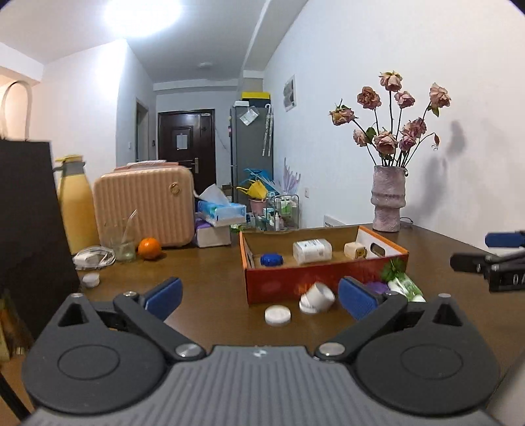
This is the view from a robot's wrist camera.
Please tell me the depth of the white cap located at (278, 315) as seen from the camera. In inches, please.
Roughly 14.0 inches.
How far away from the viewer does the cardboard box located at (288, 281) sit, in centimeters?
Somewhere near 39.7 centimeters.
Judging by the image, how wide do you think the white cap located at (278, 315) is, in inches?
Roughly 1.6 inches.
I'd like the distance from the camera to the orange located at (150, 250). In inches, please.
That's 22.9 inches.
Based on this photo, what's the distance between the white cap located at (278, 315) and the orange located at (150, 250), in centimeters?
Around 39.0 centimeters, point to point.
